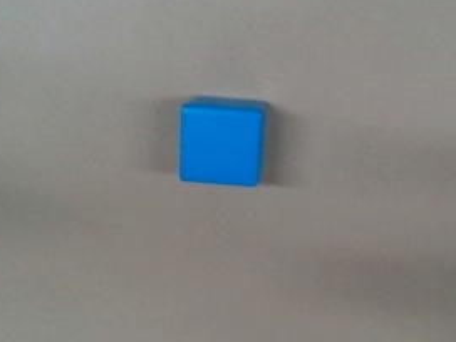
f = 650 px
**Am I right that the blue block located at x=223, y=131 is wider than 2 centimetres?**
yes

